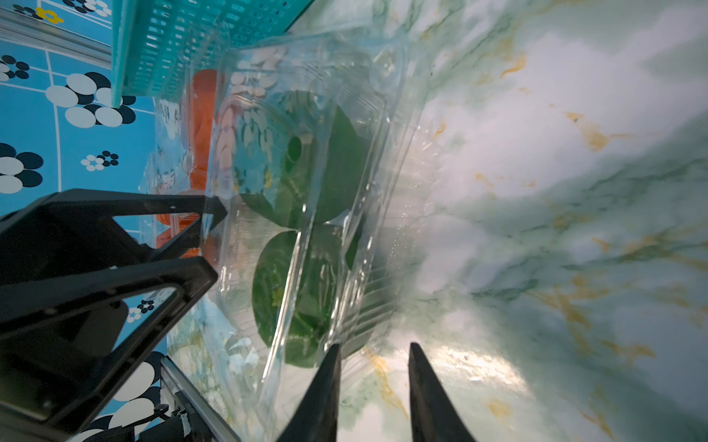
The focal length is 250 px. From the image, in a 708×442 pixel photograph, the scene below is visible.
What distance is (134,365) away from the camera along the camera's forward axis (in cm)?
11.1

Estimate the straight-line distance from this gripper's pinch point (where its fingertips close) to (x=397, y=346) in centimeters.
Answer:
5.3

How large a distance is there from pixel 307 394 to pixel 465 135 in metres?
0.12

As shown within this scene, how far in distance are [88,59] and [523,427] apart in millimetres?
971

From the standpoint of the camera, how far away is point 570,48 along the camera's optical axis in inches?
3.76

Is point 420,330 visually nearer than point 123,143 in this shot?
Yes

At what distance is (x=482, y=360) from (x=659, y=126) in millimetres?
104

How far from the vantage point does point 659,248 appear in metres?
0.08

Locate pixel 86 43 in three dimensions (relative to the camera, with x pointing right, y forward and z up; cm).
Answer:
(-64.8, 57.0, 37.1)

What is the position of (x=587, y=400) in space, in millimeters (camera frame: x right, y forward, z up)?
(80, 90, -63)

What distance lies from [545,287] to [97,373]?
0.19 meters

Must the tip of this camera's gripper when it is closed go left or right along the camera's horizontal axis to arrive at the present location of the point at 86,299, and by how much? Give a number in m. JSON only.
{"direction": "left", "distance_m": 0.109}

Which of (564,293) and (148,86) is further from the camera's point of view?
(148,86)

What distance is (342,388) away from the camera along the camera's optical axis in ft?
0.55

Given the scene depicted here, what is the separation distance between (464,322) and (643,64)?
11.2 centimetres

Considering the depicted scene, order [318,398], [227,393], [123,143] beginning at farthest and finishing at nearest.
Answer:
1. [123,143]
2. [227,393]
3. [318,398]

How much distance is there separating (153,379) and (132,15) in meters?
0.74

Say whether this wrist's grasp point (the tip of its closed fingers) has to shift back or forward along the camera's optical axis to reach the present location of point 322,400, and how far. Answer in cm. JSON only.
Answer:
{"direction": "back", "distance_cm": 2.8}

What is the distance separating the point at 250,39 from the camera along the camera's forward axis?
0.748 ft

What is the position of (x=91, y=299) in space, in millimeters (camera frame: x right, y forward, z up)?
(-107, 96, -30)

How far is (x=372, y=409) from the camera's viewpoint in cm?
15.1

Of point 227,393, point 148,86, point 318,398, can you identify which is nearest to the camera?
point 318,398

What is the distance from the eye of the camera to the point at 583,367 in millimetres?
91

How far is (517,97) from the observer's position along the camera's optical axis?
10.7 cm

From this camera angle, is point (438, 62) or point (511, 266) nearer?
point (511, 266)

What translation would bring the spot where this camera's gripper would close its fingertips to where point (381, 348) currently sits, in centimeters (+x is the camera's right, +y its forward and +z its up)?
(0.8, 5.3, -2.4)

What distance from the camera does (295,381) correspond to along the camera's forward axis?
15.8 cm
